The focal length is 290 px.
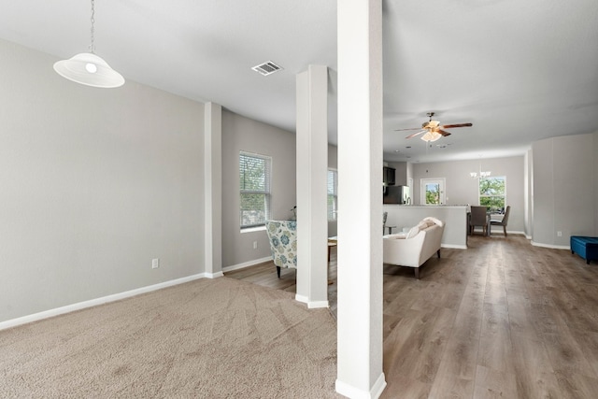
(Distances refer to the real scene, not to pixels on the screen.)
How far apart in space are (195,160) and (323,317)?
2910 mm

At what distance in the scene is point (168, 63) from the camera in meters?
3.14

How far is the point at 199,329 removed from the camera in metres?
2.62

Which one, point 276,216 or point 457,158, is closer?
point 276,216

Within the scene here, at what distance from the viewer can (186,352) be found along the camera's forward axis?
2.21 meters

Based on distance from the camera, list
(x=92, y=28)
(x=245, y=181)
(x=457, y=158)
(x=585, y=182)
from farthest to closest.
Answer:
(x=457, y=158) > (x=585, y=182) > (x=245, y=181) > (x=92, y=28)

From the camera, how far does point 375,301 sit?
5.53ft

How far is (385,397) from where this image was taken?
171 centimetres

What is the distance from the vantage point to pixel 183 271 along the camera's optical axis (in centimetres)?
420

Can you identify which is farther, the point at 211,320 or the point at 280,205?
the point at 280,205

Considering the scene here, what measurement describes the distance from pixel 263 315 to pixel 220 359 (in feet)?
2.77

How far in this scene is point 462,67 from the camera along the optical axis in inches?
128

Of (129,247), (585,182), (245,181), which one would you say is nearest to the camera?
(129,247)

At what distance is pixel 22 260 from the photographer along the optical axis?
2.77m

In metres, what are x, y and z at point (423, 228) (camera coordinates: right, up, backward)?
(2.02, -0.47, -4.73)

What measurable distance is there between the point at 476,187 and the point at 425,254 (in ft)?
23.6

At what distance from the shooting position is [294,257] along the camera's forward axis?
13.5 ft

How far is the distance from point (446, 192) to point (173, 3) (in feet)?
35.3

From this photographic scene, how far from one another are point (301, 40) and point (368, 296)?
2.28 metres

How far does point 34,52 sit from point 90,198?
59.2 inches

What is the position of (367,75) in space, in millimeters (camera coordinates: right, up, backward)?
(378, 684, -1609)

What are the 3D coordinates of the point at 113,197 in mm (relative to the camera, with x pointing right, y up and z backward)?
(-2182, 22, -3439)
